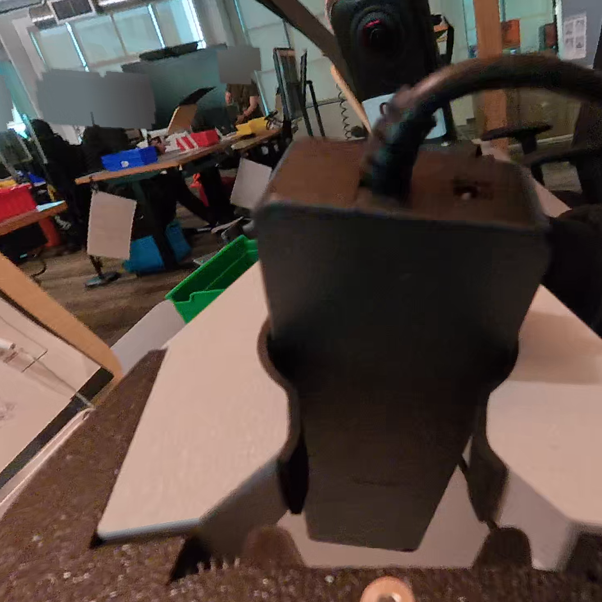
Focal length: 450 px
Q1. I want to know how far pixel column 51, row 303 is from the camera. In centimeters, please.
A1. 41.3 cm.

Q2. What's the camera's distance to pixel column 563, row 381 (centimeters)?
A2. 7.7 cm.

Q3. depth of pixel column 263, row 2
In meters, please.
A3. 0.985 m.

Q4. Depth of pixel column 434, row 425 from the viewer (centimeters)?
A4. 9.6 cm.

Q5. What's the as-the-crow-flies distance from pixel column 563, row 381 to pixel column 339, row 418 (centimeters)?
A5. 4.8 cm.

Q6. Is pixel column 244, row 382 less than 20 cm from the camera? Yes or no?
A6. Yes.

